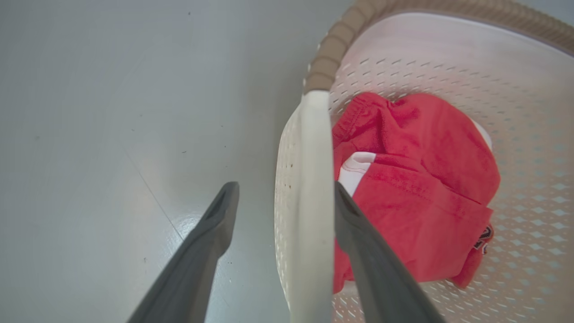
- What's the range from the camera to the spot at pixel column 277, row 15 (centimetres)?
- about 23.4 cm
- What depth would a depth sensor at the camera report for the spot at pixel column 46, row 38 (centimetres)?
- about 19.2 cm
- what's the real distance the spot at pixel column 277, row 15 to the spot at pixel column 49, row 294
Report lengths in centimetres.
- about 36.1 cm
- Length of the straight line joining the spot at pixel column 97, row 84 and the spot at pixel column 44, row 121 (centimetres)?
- about 5.9 cm
